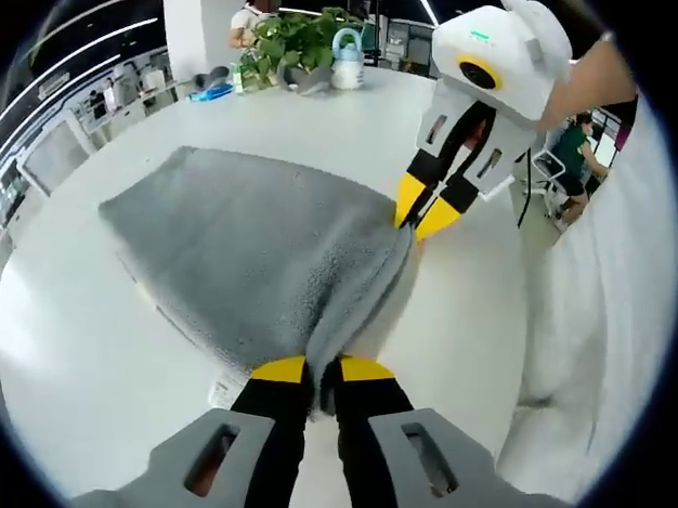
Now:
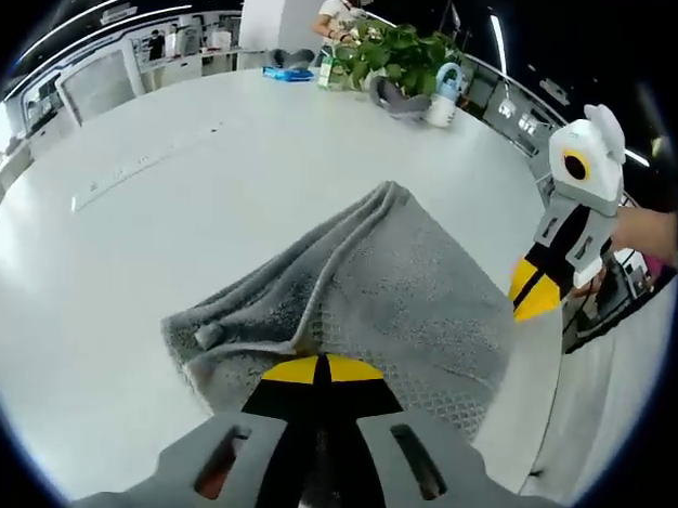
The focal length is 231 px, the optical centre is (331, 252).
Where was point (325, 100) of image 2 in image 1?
[245, 103]
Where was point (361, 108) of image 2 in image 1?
[277, 99]
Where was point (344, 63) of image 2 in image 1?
[251, 66]
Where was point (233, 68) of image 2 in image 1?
[174, 101]
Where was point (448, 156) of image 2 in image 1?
[355, 108]
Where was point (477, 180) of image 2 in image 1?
[385, 118]
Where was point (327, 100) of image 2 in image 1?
[247, 102]
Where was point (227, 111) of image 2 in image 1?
[161, 142]
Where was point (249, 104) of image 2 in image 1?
[177, 130]
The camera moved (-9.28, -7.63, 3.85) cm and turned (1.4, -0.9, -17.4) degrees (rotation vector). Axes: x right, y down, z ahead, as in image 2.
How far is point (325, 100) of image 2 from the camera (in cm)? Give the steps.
Same point in image 1: (245, 103)
Lens distortion: too large to triangulate
Estimated depth ≈ 46.4 cm
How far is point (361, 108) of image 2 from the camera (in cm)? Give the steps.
Same point in image 1: (277, 99)
Lens distortion: too large to triangulate
Estimated depth ≈ 46.8 cm
